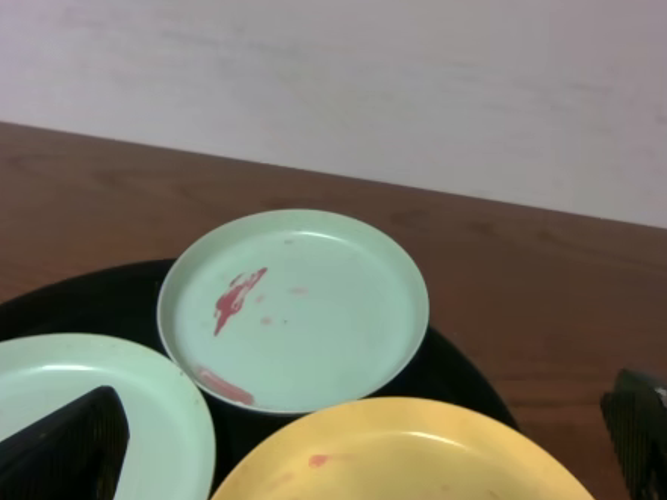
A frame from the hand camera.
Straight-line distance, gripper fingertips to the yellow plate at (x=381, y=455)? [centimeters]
18.8 cm away.
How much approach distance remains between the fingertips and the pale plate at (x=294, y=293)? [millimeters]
That'd be 247 mm.
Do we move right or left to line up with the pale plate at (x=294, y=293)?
Left, that's it.
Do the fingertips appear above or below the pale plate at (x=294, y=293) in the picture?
In the picture, the fingertips are below the pale plate at (x=294, y=293).
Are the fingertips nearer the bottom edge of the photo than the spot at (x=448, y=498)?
No.
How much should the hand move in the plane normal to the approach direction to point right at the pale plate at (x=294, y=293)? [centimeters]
Go 4.6 cm left and 11.9 cm down.
